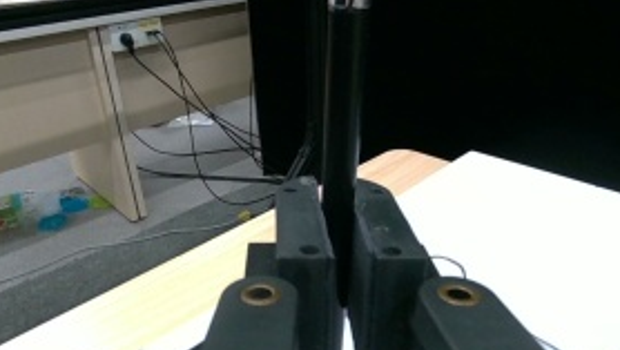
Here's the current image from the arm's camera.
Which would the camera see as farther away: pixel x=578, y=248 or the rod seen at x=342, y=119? That would be pixel x=578, y=248.
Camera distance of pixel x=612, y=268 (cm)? 32.0 centimeters or so.
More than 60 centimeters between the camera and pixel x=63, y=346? no
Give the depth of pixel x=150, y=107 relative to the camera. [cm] It's 136.6 centimeters away.
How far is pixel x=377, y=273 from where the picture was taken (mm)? That's 75 millimeters.
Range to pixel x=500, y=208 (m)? 0.407 meters or so.
